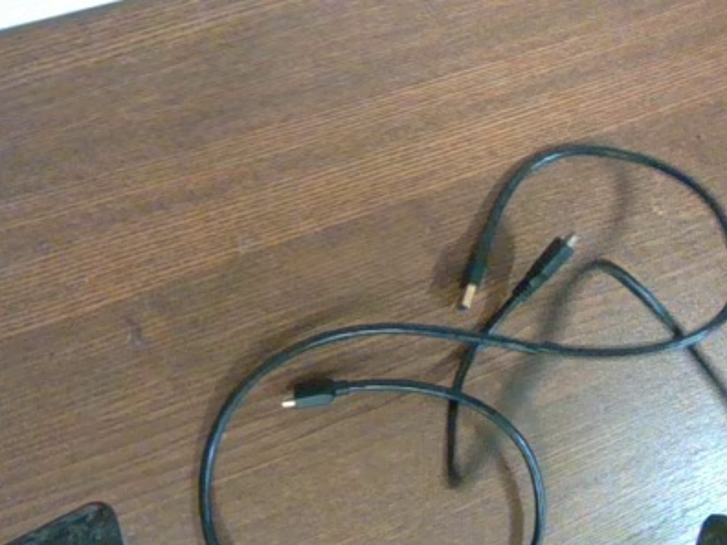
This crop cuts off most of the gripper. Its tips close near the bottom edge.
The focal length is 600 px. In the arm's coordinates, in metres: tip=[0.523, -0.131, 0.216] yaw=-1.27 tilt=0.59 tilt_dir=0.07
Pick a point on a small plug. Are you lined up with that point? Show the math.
Small plug: pixel (314, 393)
Spot straight below the gripper: (351, 440)
Error right in the image ≈ -0.020 m
Error up in the image ≈ 0.024 m
Image right, in the arm's axes = (cos(yaw), sin(yaw)) = (cos(-1.27), sin(-1.27)) = (0.296, -0.955)
Image up, in the arm's axes = (-sin(yaw), cos(yaw)) = (0.955, 0.296)
Move = error right × image right + error up × image up = -0.020 × (0.296, -0.955) + 0.024 × (0.955, 0.296) = (0.017, 0.026) m
Goal = tip + move = (0.523, -0.131) + (0.017, 0.026) = (0.540, -0.105) m
Distance to move = √(0.017² + 0.026²) = 0.031 m
Lined up (within 0.02 m)? 0.031 ≥ 0.02, so no
